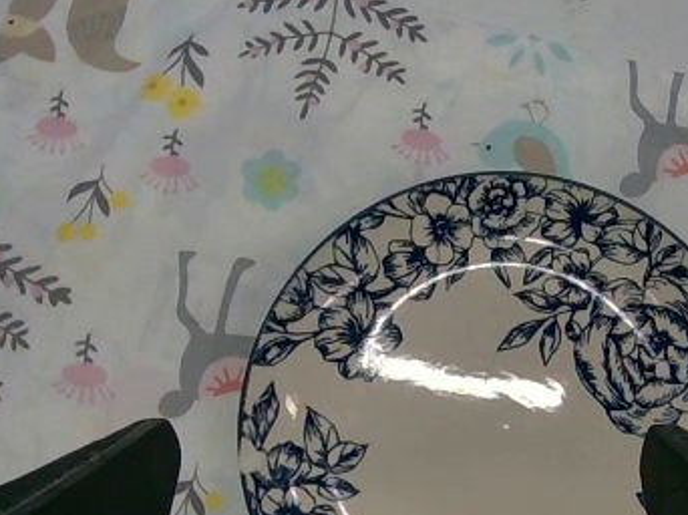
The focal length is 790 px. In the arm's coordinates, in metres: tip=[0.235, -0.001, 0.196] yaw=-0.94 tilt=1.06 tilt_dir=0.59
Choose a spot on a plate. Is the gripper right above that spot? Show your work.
Plate: at (505, 459)
Where the gripper would land: (399, 463)
Gap right in the image ≈ 0.045 m
Gap up in the image ≈ 0.002 m
Image right, in the arm's axes = (cos(yaw), sin(yaw)) = (cos(-0.94), sin(-0.94)) = (0.590, -0.808)
Image up, in the arm's axes = (-sin(yaw), cos(yaw)) = (0.808, 0.590)
Move = gap right · image right + gap up · image up = 0.045 · (0.590, -0.808) + 0.002 · (0.808, 0.590) = (0.028, -0.035) m
Target = tip + move = (0.235, -0.001) + (0.028, -0.035) = (0.263, -0.036) m
Distance to move = √(0.028² + (-0.035)²) = 0.045 m
Lined up (within 0.02 m)? 0.045 ≥ 0.02, so no
